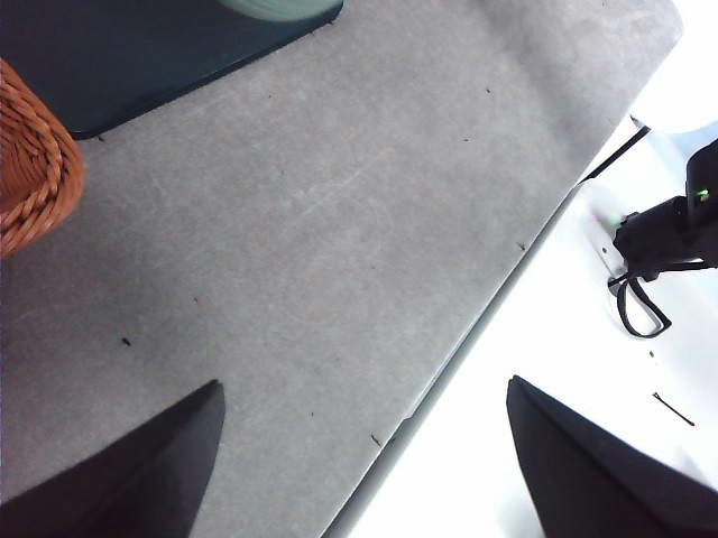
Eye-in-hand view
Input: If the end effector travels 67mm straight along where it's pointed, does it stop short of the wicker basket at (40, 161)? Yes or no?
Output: yes
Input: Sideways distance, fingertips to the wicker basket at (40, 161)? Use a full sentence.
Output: I need to move sideways to line up with the wicker basket at (40, 161), and the move is 14.6cm left.
